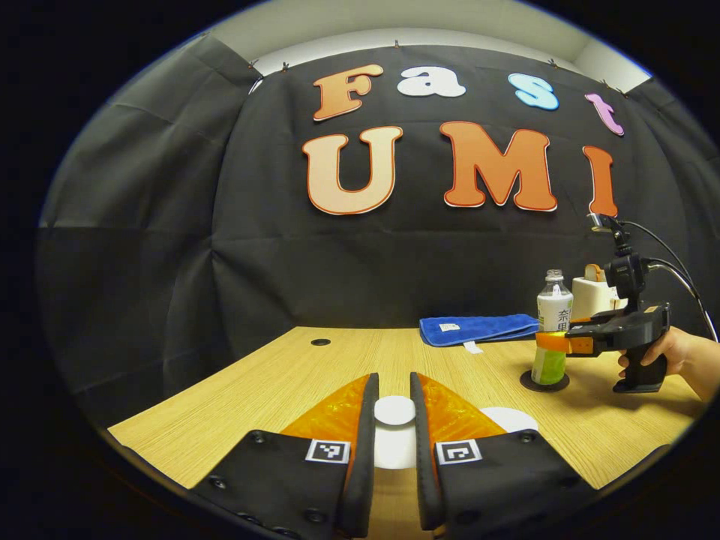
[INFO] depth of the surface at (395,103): 62.1 cm
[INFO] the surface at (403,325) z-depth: 72.8 cm
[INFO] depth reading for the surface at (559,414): 19.0 cm
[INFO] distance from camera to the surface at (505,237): 59.9 cm
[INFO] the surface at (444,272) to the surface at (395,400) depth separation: 55.8 cm
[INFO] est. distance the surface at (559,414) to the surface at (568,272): 56.9 cm
